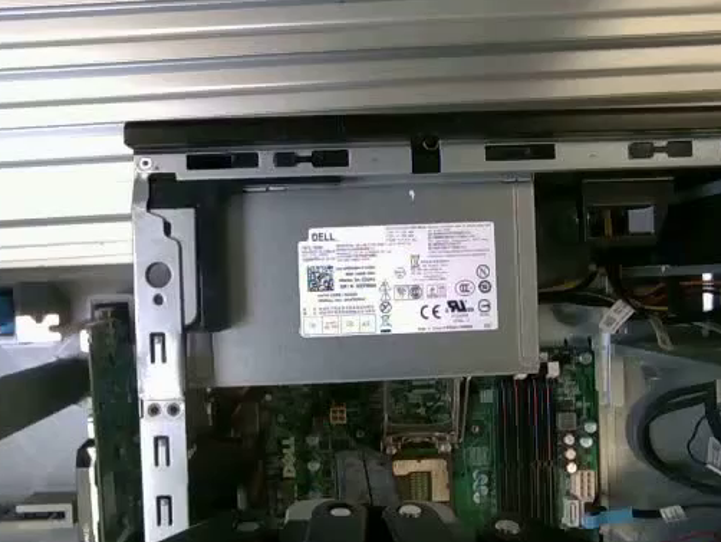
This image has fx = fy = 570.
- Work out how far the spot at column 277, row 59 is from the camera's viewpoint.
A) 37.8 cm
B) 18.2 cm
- A
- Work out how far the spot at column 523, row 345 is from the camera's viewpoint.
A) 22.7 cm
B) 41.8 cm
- A
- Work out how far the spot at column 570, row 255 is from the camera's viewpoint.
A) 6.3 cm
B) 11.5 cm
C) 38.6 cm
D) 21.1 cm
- C
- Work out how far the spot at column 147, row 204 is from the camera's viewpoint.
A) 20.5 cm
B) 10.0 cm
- A
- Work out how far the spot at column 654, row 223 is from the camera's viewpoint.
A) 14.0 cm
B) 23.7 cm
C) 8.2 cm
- B
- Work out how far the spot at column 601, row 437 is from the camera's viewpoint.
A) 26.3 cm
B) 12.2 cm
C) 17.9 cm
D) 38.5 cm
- D
